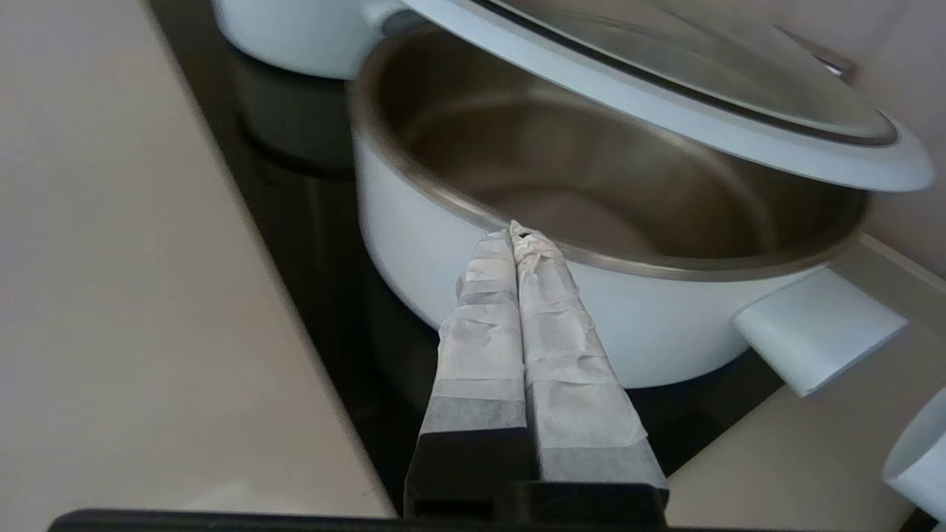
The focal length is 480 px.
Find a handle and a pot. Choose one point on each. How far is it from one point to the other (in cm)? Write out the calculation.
Handle: pixel (819, 324), depth ~ 21.4 cm
Pot: pixel (691, 230), depth ~ 37.6 cm
Gap in the image plane ~ 5.7 cm
Depth gap = 37.6 - 21.4 = 16.2 cm
Distance = sqrt(gap in the image plane**2 + depth gap**2) = sqrt(5.7**2 + 16.2**2) = 17.2 cm
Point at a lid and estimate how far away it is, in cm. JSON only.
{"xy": [691, 67], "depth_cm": 40.2}
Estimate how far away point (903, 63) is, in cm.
34.4
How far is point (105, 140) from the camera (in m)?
0.401
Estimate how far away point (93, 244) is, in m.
0.320
